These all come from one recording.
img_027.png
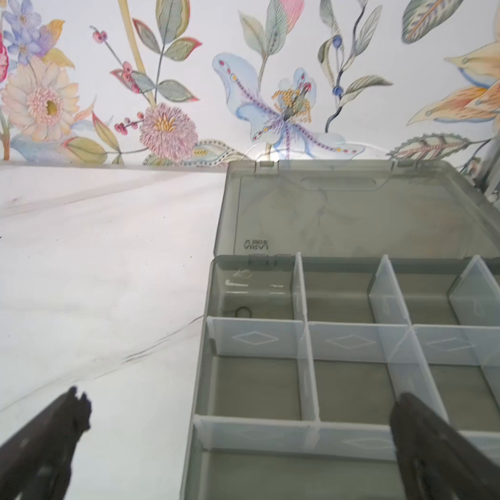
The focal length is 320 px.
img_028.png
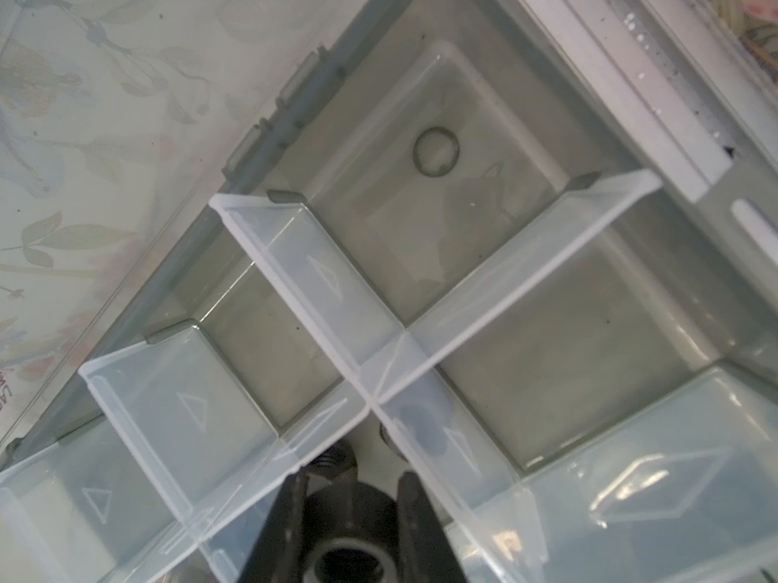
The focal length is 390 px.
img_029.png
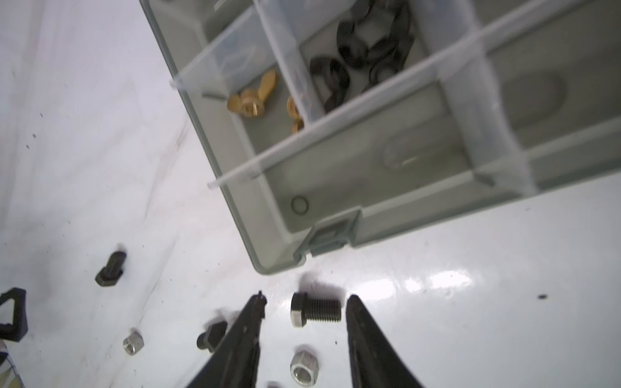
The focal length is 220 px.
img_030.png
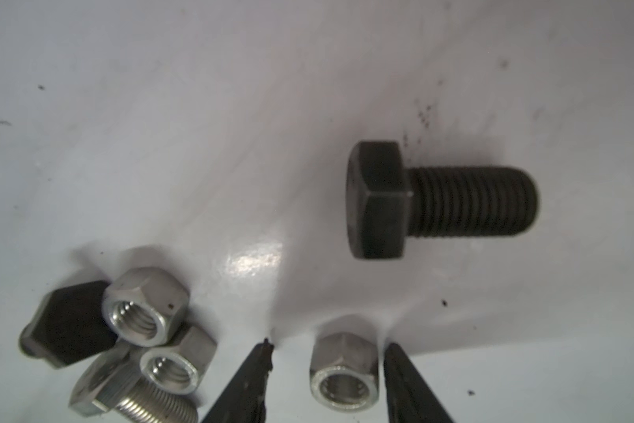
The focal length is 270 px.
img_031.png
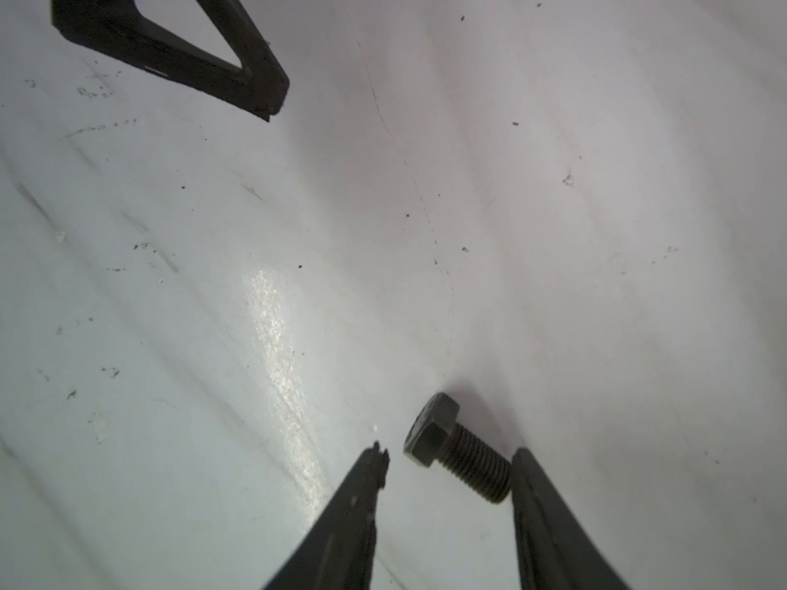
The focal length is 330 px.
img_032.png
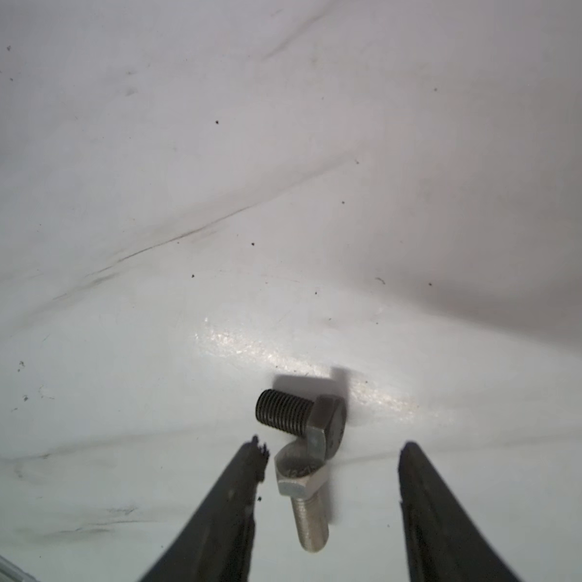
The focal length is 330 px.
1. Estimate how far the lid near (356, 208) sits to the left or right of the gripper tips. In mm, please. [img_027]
right by 152
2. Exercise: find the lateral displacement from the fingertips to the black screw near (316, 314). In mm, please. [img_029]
right by 13
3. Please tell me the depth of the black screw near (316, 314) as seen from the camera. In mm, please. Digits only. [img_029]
176
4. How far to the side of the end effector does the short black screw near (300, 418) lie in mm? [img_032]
left by 10
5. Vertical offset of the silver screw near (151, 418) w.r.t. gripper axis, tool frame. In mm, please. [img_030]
down by 34
